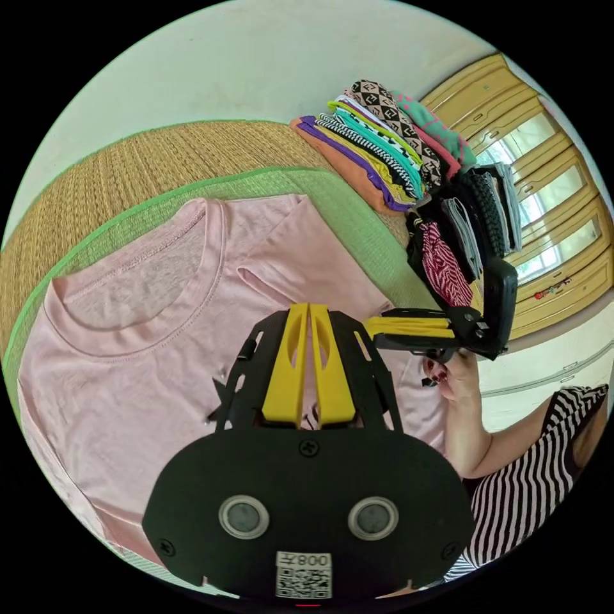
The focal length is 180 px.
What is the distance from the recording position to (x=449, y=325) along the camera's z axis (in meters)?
0.155

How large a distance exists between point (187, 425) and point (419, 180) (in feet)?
1.760

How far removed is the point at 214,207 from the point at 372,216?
33.6cm

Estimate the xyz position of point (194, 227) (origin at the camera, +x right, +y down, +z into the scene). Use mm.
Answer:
(-126, -93, 161)

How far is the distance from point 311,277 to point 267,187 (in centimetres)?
16.2

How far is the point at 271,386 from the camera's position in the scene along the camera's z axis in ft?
0.233

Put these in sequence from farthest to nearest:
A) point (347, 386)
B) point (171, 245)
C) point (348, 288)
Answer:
1. point (348, 288)
2. point (171, 245)
3. point (347, 386)

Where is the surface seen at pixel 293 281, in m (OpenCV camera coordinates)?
(-0.019, -0.035, 0.204)

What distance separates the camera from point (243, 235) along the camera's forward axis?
18.9cm

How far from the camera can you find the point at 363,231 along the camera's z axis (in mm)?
323

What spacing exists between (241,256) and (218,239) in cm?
3.3

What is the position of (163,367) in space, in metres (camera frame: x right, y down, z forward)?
(-0.122, 0.046, 0.117)

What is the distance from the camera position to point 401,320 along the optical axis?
169 millimetres

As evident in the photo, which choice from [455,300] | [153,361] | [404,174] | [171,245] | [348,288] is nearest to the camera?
[153,361]

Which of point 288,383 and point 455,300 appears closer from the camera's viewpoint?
point 288,383

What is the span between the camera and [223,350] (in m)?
0.148

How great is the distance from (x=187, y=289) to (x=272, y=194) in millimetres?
189

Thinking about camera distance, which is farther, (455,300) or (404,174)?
(455,300)

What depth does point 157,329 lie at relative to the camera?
122 mm

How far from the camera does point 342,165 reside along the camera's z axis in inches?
13.58

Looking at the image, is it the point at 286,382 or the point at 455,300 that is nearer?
the point at 286,382

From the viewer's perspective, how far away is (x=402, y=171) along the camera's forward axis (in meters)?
0.297

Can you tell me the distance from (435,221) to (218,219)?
2.550 ft
